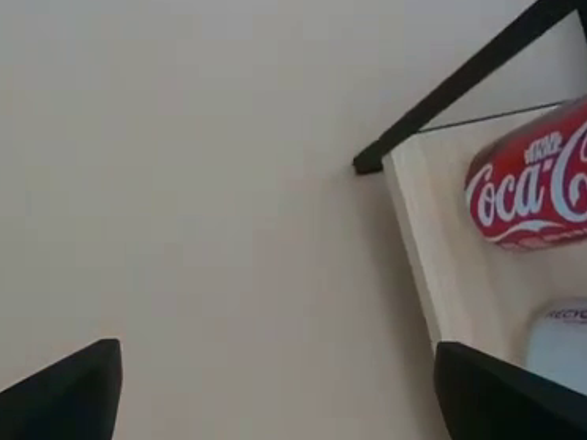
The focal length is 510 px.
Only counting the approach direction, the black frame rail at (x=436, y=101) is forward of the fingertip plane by 6 inches.
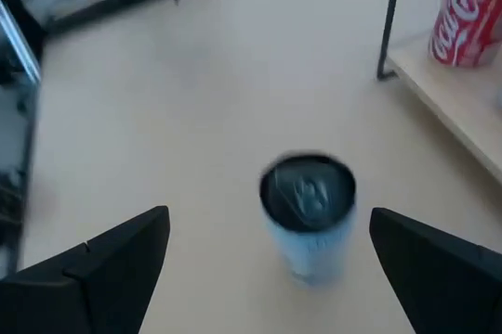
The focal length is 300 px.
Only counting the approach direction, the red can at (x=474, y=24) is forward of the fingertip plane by 8 inches.
